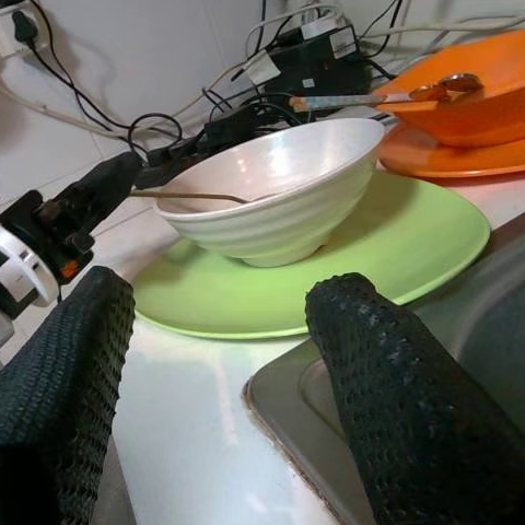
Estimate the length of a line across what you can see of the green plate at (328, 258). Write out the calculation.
Actual size ≈ 20.9 cm
Endpoints: (150, 320), (476, 208)
Size in pixels = √((476 − 150)² + (320 − 208)²) = 345 px
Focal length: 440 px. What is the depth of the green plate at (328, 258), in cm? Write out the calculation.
Distance from the camera = focal length × actual size ÷ size in pixels = 440 × 20.9 ÷ 345 = 26.7 cm
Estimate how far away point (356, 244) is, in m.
0.28
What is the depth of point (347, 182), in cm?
23.9
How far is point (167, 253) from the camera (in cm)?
37.1
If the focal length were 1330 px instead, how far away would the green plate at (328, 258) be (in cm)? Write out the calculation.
Distance from the camera = focal length × actual size ÷ size in pixels = 1330 × 20.9 ÷ 345 = 80.6 cm
